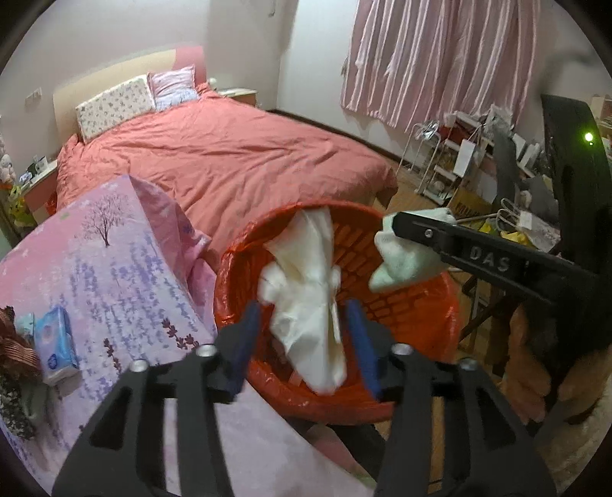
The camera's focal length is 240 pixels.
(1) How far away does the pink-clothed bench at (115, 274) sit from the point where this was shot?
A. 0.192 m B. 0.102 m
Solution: A
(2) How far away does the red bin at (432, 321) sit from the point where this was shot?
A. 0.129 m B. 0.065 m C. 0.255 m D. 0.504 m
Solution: C
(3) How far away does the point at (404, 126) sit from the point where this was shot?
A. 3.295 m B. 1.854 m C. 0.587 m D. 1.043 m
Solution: B
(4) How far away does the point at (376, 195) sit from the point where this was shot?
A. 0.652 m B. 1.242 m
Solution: B
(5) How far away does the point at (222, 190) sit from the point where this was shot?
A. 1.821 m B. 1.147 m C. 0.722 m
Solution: C
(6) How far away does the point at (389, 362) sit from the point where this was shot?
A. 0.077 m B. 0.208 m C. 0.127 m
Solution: A
